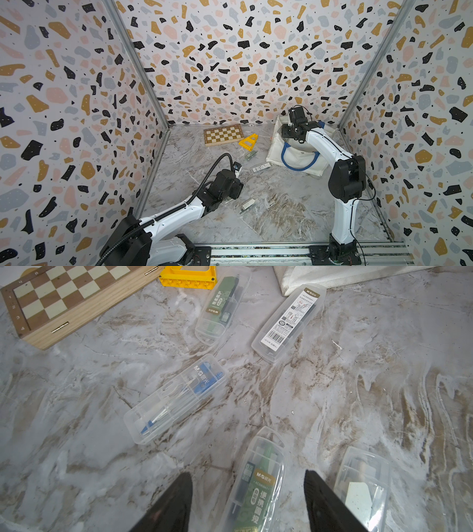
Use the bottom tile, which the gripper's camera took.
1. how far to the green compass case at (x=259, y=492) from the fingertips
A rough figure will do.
roughly 9 cm
